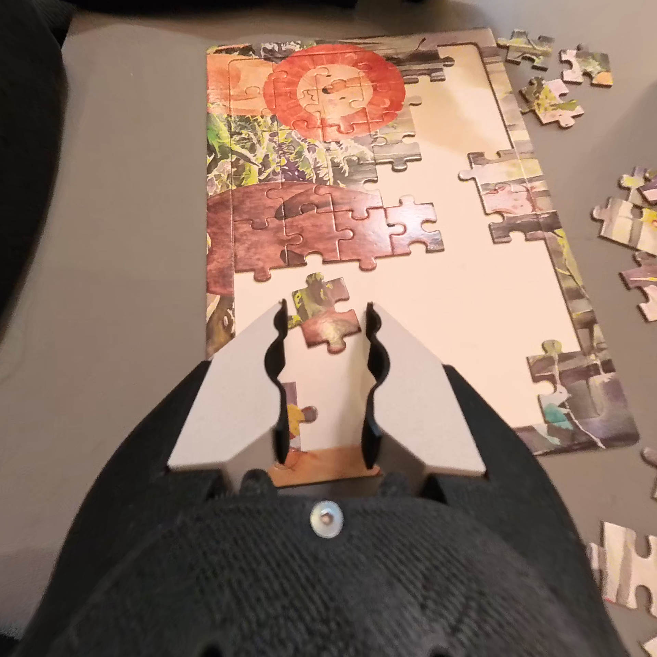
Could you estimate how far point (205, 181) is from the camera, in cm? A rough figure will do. I'd estimate 18 centimeters.
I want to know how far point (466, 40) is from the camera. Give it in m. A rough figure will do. Somewhere near 0.21 meters.
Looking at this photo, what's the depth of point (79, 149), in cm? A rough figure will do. About 19 centimeters from the camera.
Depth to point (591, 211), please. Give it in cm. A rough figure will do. Its depth is about 17 centimeters.
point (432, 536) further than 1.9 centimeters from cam yep
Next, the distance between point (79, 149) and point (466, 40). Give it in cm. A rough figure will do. 29 centimeters
